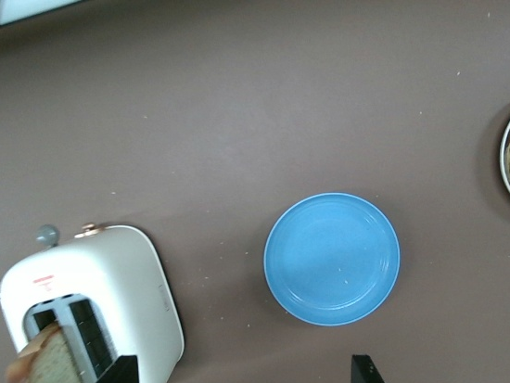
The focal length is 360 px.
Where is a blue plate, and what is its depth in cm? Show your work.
Location: (333, 250)
Edge pixels: (264, 259), (399, 259)
Span in the image = 399 - 264 = 135 px
True span ~ 19.7 cm
Depth = focal length * true span / span in the image = 360 * 19.7 / 135 = 52.5 cm
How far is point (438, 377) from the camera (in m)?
0.572
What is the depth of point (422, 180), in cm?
53.1
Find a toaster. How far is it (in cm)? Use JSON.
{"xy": [100, 285], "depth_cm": 38.5}
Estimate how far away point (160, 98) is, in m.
0.512
